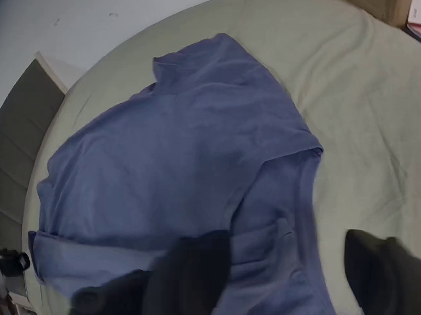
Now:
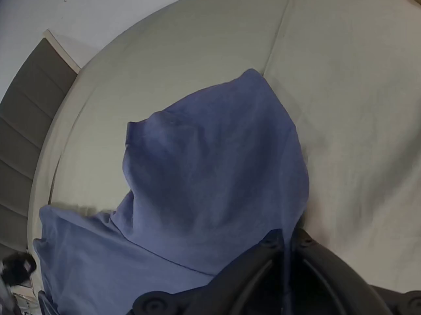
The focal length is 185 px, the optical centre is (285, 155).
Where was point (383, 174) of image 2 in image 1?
[286, 76]
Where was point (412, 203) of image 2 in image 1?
[306, 85]
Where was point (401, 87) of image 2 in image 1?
[303, 42]
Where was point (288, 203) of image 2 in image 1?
[232, 92]
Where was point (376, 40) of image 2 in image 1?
[292, 24]
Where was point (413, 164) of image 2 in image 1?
[306, 70]
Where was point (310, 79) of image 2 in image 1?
[247, 48]
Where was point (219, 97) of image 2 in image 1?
[196, 63]
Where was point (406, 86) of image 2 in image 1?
[306, 41]
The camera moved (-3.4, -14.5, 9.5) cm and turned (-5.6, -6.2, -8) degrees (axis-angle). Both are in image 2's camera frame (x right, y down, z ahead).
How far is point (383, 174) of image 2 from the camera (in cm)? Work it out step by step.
Match in image 1: (286, 76)
Lens distortion: too large to triangulate
Estimated depth ~ 13.3 cm
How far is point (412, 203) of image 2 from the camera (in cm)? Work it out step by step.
Match in image 1: (306, 85)
Lens distortion: too large to triangulate
Estimated depth ~ 12.1 cm
